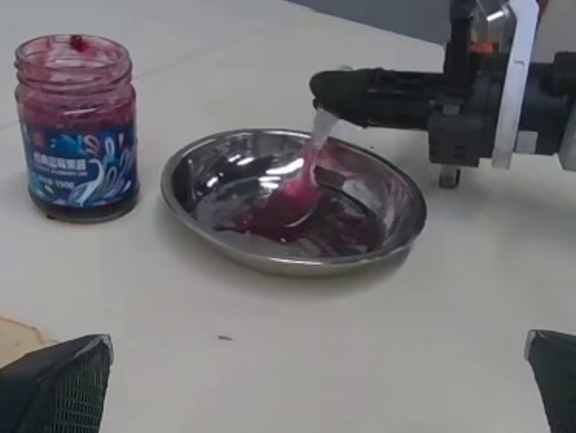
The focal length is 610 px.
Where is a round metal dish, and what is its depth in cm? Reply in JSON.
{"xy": [359, 180], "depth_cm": 35.6}
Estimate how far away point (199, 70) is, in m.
0.504
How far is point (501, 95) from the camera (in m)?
0.314
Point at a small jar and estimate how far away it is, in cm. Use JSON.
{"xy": [74, 92], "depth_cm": 28.1}
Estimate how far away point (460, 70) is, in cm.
32.1
